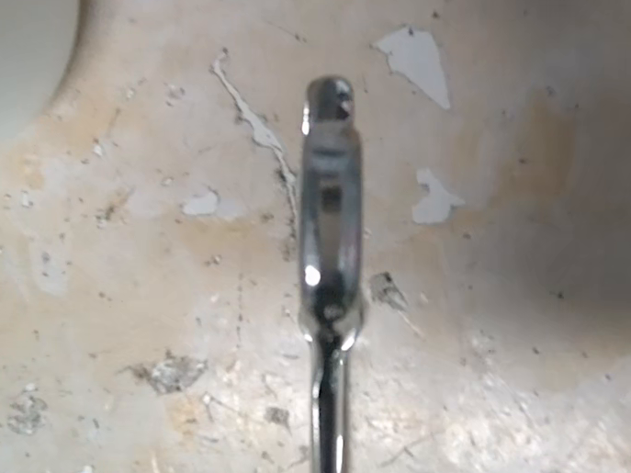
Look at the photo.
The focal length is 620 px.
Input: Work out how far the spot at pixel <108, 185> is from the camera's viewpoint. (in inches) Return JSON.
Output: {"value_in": 6.3}
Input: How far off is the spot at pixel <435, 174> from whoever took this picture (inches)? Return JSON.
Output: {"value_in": 5.4}
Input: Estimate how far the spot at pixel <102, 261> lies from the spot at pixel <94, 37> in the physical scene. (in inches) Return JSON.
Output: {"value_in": 2.2}
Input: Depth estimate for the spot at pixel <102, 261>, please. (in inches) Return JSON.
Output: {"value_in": 6.5}
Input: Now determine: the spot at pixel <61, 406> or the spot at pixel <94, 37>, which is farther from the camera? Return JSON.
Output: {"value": "spot at pixel <61, 406>"}
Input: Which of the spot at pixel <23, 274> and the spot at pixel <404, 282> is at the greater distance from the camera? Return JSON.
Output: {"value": "spot at pixel <23, 274>"}
